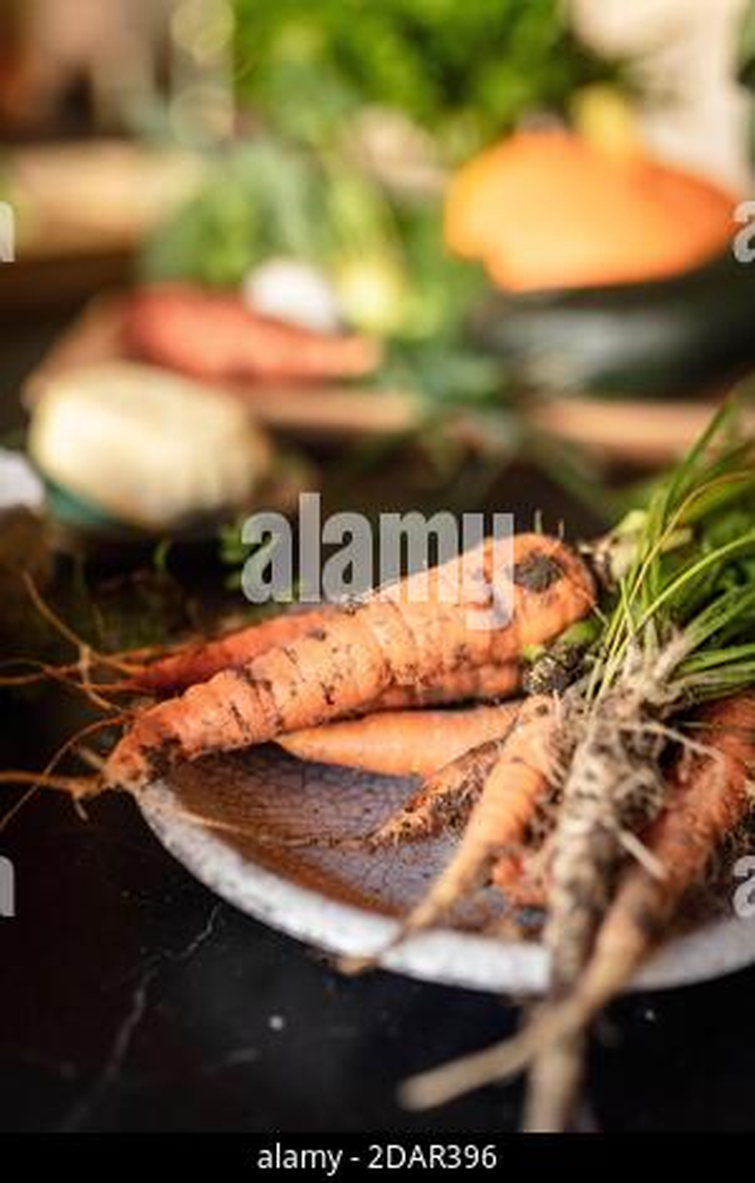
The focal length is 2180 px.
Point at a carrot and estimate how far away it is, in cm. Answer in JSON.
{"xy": [368, 655], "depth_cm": 67.5}
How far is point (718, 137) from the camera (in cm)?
161.5
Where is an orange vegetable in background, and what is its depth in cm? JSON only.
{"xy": [580, 215], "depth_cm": 120.4}
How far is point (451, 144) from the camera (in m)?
1.337
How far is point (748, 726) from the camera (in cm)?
65.2
